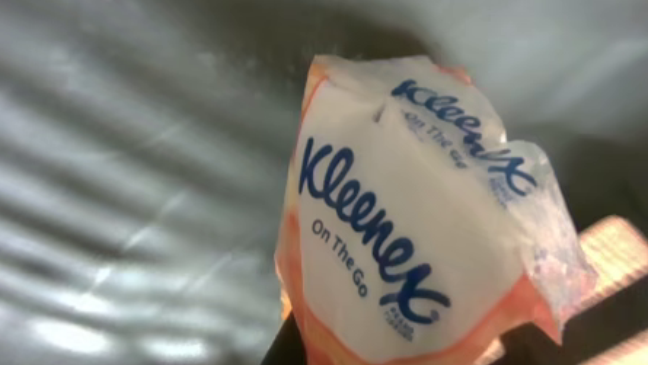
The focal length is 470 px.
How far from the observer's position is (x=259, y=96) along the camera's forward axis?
0.294ft

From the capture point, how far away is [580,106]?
0.318ft

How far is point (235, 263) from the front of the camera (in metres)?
0.119

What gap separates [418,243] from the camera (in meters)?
0.061

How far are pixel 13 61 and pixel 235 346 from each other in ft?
0.309

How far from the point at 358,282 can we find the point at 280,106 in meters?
0.041

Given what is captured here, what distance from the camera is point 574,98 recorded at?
96 millimetres

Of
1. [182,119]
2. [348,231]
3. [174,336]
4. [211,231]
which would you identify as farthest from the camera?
[174,336]

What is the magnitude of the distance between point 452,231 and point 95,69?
0.215ft

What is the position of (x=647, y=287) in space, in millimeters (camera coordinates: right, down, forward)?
(62, 20, 88)

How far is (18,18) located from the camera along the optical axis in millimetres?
75

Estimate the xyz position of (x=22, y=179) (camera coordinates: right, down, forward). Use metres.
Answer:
(-0.059, -0.001, 0.096)

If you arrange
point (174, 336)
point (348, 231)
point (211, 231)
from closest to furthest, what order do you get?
point (348, 231), point (211, 231), point (174, 336)

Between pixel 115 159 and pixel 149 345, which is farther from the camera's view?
pixel 149 345

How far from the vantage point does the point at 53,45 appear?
0.079m

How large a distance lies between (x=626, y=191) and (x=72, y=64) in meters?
0.110

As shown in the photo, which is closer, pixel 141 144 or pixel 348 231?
pixel 348 231

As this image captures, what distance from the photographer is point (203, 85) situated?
87 mm

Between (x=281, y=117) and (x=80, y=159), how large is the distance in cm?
4.0

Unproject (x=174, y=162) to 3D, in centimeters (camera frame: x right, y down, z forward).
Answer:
(-3.0, -0.4, 9.7)

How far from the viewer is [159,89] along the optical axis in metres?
0.086

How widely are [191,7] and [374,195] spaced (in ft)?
0.143
